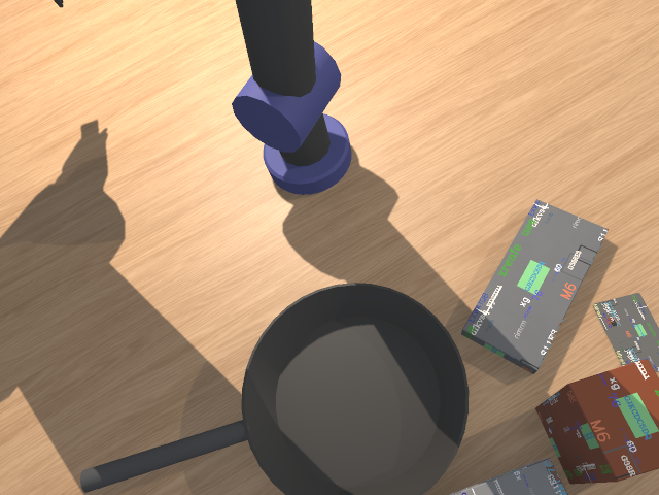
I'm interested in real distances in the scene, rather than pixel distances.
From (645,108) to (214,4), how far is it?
730 millimetres

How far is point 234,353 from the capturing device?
0.60 m

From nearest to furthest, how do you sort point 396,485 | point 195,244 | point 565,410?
1. point 565,410
2. point 396,485
3. point 195,244

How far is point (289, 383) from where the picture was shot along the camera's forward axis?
57.3 cm

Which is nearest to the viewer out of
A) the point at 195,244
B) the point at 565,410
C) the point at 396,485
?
the point at 565,410

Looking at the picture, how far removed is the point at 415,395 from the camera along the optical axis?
1.782 feet

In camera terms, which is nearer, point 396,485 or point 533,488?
point 533,488

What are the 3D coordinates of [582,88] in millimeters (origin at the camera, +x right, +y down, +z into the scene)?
(356, -224, 690)

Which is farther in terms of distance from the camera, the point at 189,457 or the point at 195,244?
the point at 195,244

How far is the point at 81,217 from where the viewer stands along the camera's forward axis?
0.74 m

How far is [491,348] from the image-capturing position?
21.39 inches

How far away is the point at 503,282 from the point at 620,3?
20.10 inches

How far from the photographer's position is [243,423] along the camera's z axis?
0.52m

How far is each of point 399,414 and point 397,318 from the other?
0.11 metres

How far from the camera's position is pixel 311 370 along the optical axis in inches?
22.63

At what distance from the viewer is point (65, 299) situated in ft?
2.23

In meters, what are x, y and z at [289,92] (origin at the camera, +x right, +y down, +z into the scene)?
(-0.044, -0.170, 0.541)

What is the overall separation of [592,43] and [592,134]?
167 millimetres

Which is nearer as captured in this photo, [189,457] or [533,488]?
[533,488]

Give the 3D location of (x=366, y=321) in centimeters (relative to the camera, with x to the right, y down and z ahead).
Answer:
(4.4, 8.8, 59.0)

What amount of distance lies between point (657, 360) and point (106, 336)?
0.65 meters

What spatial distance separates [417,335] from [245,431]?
8.48 inches

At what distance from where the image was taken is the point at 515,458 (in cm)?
50.3
